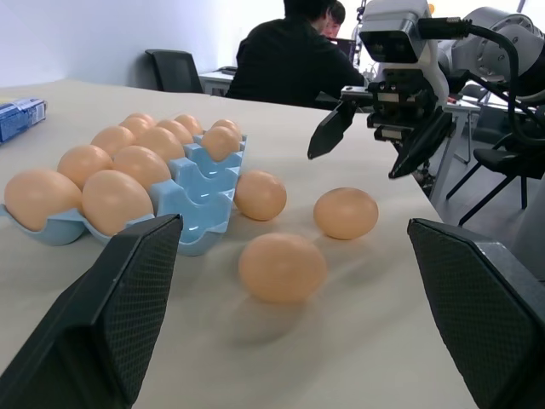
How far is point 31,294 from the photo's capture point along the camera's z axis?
186mm

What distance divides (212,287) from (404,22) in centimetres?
23.1

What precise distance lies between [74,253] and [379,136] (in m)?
0.275

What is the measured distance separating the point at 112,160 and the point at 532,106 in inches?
16.44

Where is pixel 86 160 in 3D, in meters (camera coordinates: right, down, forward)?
(-0.136, -0.033, 0.243)

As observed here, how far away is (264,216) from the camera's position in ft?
0.905

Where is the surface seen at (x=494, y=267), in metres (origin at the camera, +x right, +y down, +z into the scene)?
(0.045, 0.013, 0.067)

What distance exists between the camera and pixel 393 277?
22.5cm

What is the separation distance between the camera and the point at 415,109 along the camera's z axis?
289mm

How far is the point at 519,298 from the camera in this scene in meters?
0.060

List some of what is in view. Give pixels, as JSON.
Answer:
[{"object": "person", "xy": [293, 64]}]

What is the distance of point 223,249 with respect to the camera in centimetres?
23.8

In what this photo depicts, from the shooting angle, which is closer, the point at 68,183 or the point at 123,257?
the point at 123,257

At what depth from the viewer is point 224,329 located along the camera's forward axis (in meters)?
0.173

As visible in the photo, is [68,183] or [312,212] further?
[312,212]

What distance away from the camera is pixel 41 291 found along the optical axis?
0.188 metres

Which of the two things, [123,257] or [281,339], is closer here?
[123,257]

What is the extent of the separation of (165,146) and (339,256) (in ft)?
0.586
